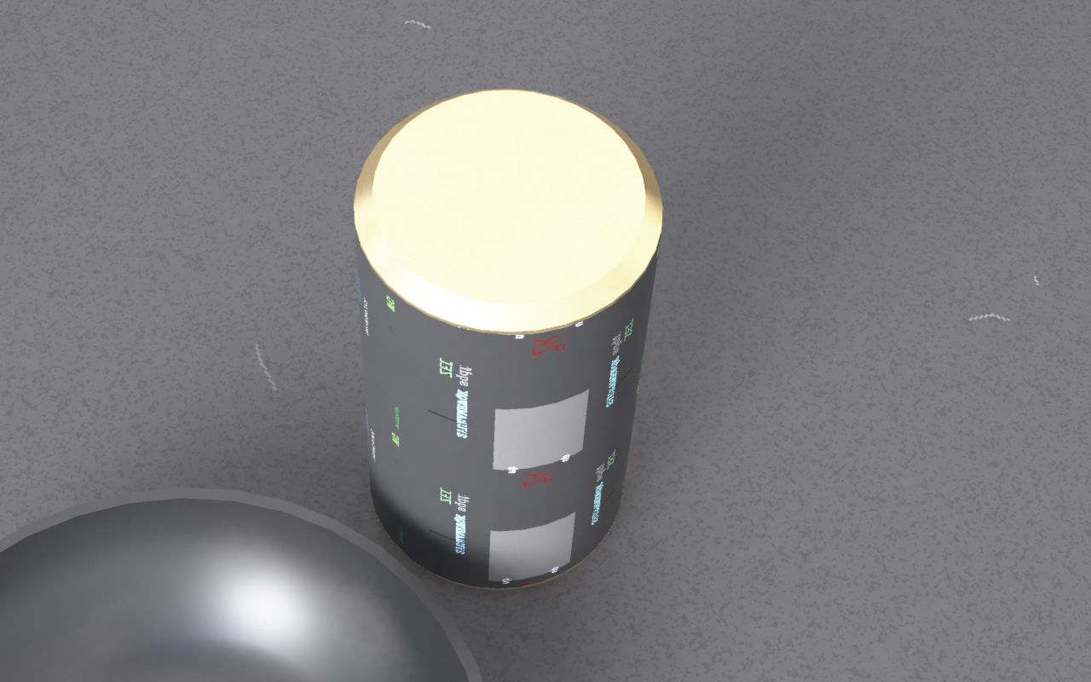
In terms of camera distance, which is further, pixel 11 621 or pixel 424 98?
pixel 424 98

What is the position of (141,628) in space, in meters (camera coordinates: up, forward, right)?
(-0.070, 0.484, -0.098)

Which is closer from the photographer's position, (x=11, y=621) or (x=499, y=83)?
(x=11, y=621)

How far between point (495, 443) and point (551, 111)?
7.4cm

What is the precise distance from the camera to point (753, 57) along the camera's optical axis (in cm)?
61.3

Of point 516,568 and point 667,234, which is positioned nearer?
point 516,568

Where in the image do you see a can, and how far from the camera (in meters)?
(503, 330), 0.407 meters

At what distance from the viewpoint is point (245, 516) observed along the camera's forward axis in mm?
478

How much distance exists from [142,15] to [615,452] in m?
0.233

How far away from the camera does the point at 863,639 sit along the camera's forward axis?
502mm

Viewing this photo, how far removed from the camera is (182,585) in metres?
0.484

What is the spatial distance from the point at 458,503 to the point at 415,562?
0.136ft

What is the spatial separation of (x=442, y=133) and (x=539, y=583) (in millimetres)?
129

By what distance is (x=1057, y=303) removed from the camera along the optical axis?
0.565 meters

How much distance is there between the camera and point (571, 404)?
43.7 centimetres

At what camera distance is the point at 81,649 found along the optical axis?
18.90 inches

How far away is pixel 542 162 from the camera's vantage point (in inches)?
16.85

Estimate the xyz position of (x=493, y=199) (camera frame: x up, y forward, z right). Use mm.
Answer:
(30, 422, -11)
